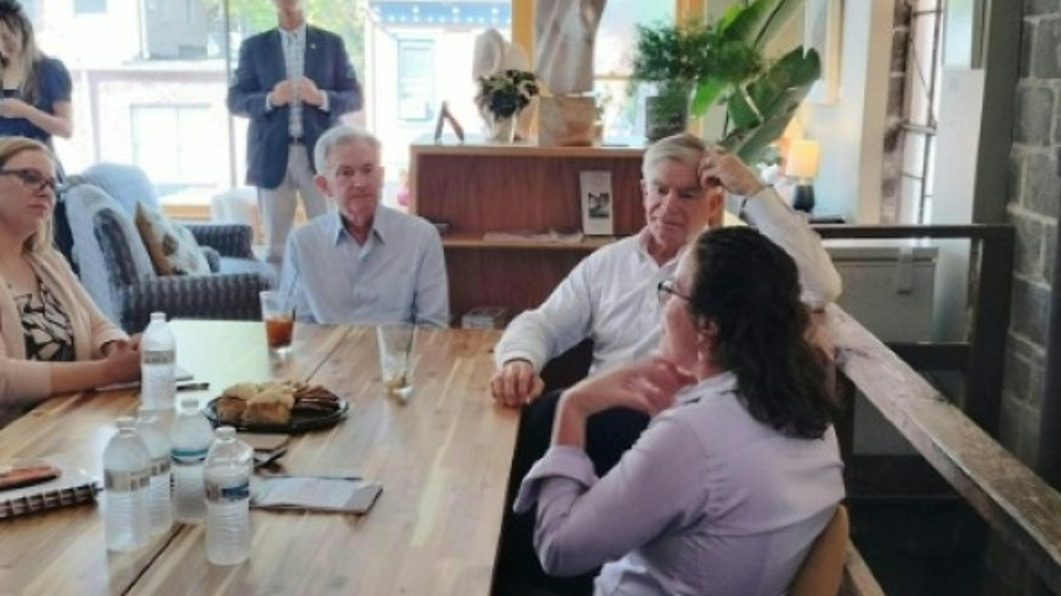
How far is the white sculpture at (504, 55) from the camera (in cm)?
360.0
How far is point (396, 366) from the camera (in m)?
2.367
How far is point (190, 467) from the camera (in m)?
1.704
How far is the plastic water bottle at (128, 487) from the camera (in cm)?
158.5
